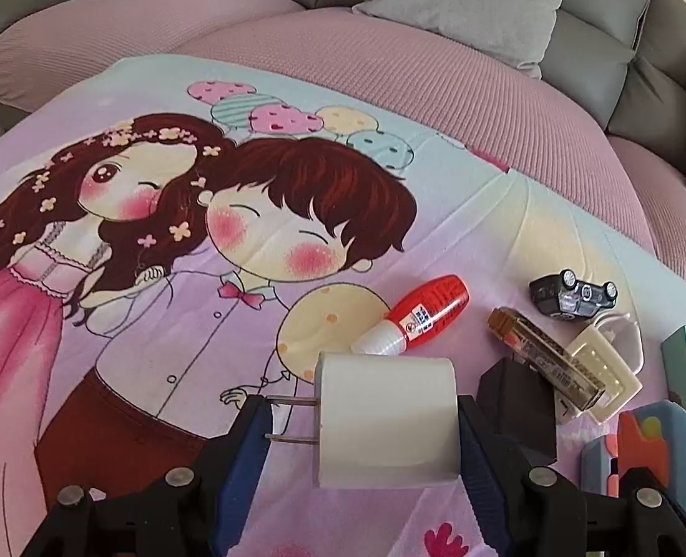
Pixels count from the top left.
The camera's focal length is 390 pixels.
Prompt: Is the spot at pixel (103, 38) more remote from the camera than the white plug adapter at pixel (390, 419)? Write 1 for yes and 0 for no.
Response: 1

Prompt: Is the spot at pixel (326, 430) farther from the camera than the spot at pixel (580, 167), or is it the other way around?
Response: the spot at pixel (580, 167)

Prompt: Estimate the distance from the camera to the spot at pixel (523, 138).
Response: 428 millimetres

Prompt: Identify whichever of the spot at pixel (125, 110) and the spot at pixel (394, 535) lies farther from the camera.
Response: the spot at pixel (125, 110)

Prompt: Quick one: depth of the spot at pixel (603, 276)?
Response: 281 millimetres

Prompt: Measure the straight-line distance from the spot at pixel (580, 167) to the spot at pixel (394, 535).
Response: 490 millimetres

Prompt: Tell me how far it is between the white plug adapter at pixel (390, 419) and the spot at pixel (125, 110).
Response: 338 millimetres

